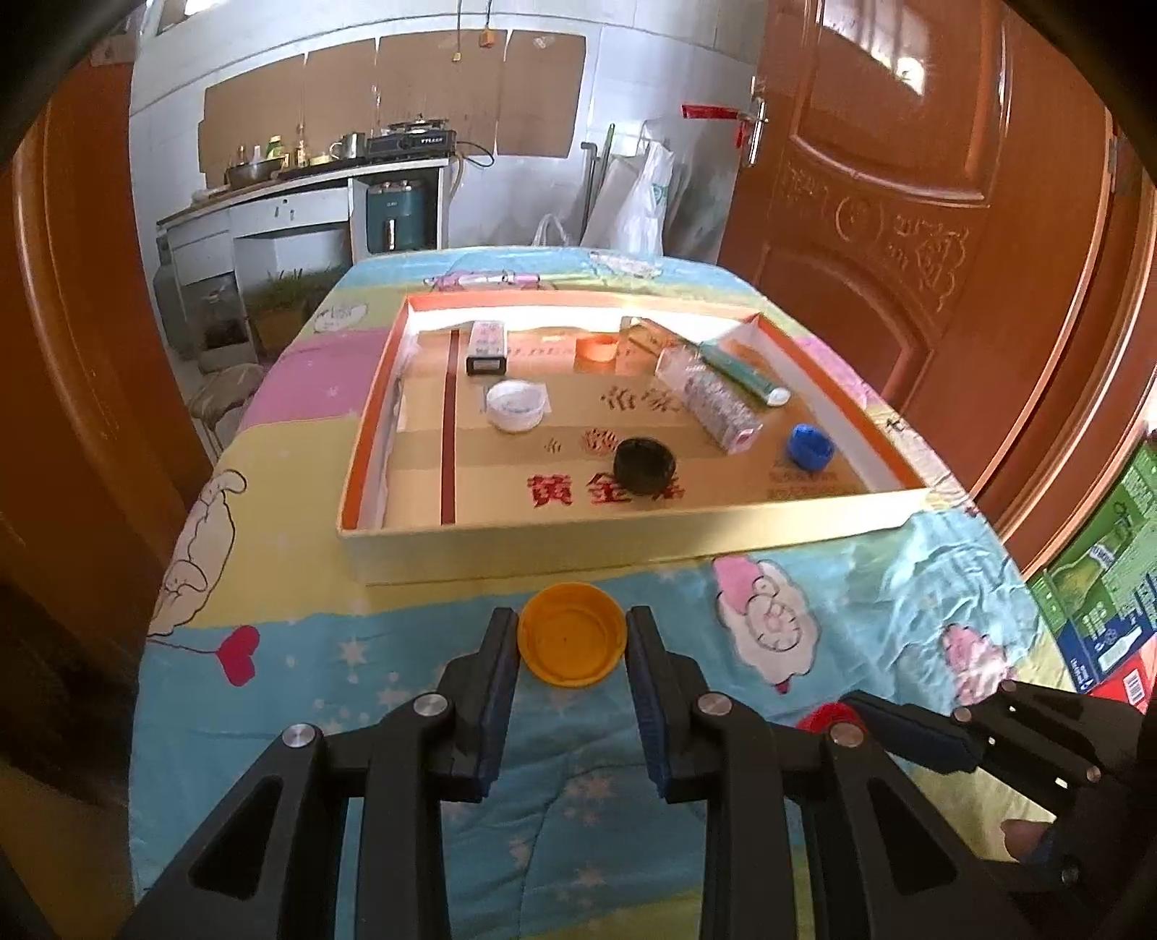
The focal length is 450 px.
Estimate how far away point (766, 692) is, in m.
0.148
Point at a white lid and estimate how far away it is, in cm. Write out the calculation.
Pixel: (515, 406)
Edges: (485, 406), (549, 406)
Size in the image = 549 − 485 = 64 px
True size ≈ 3.3 cm
Depth = focal length × true size / size in the image = 450 × 3.3 / 64 = 23.2 cm
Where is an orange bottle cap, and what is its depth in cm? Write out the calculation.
Pixel: (570, 635)
Edges: (571, 582), (571, 688)
Size in the image = 688 − 582 = 106 px
True size ≈ 2.9 cm
Depth = focal length × true size / size in the image = 450 × 2.9 / 106 = 12.3 cm
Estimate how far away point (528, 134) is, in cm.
142.2
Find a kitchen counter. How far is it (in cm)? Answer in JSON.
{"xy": [304, 195], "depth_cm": 102.4}
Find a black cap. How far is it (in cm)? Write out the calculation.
Pixel: (644, 466)
Edges: (612, 462), (675, 471)
Size in the image = √((675 − 612)² + (471 − 462)²) = 64 px
True size ≈ 3.1 cm
Depth = focal length × true size / size in the image = 450 × 3.1 / 64 = 21.8 cm
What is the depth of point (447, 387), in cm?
24.4
